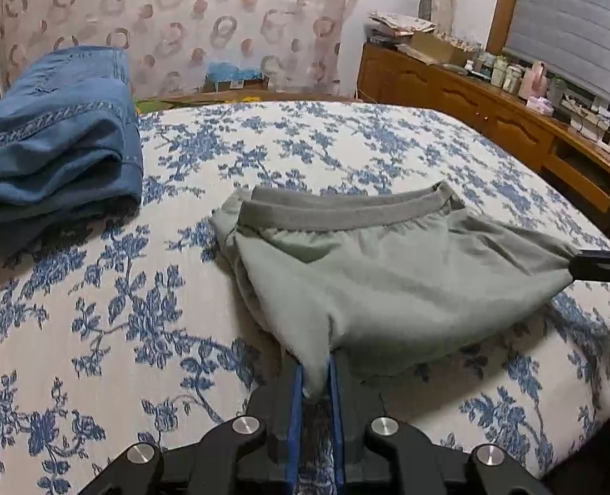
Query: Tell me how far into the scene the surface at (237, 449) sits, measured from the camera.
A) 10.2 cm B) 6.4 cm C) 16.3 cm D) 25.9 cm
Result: B
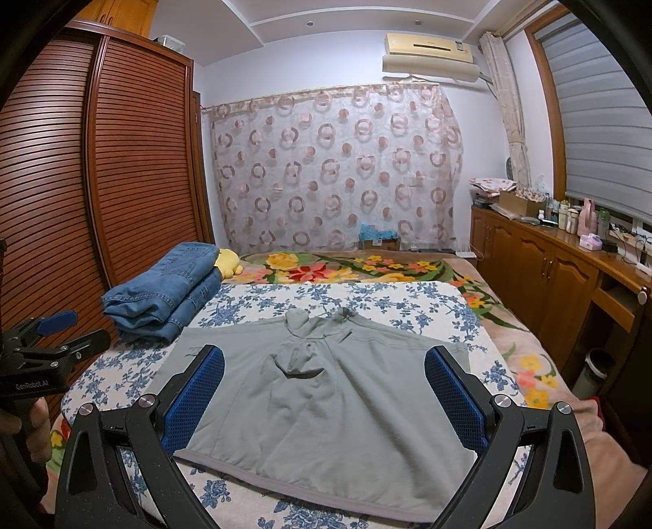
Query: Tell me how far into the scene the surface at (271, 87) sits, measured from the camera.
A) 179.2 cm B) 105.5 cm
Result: A
